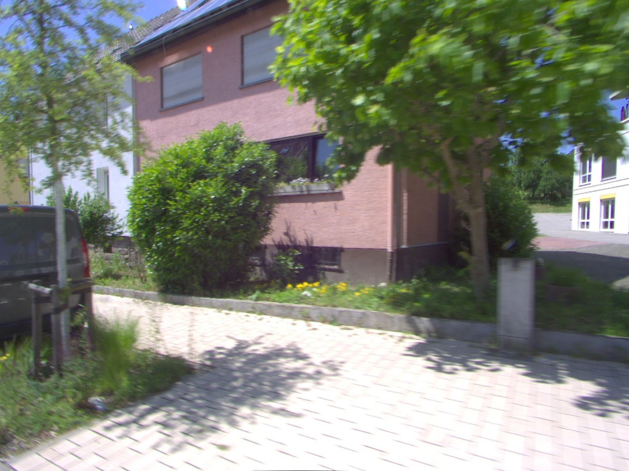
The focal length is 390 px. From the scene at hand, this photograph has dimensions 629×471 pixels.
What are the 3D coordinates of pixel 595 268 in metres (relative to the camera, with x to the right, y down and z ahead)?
(7.81, 0.88, 11.11)

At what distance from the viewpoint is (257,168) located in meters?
7.80

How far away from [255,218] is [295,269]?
4.63 ft

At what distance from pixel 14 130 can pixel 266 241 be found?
668 centimetres

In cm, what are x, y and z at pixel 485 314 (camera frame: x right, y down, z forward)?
(229, 103, 528)

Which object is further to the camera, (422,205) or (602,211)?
(602,211)

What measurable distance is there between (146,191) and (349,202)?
4.17m

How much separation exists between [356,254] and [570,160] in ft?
13.7

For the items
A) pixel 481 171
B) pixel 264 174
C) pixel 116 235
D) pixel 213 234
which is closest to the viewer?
pixel 481 171

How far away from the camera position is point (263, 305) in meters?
6.32

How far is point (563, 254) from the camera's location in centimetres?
1504

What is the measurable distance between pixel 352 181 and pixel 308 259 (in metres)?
3.77

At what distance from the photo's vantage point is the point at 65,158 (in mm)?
3418

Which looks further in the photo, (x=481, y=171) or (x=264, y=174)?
(x=264, y=174)

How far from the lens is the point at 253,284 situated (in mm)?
8100

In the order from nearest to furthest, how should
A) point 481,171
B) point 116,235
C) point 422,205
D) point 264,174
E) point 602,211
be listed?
point 481,171, point 264,174, point 422,205, point 116,235, point 602,211

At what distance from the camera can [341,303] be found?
19.6ft

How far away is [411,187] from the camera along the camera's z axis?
26.0 ft

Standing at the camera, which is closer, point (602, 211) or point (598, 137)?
point (598, 137)

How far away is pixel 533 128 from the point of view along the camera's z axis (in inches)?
146

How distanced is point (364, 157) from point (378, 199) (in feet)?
8.37

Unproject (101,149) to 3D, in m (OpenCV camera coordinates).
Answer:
(-2.27, -0.88, 4.04)

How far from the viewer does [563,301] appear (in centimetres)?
531
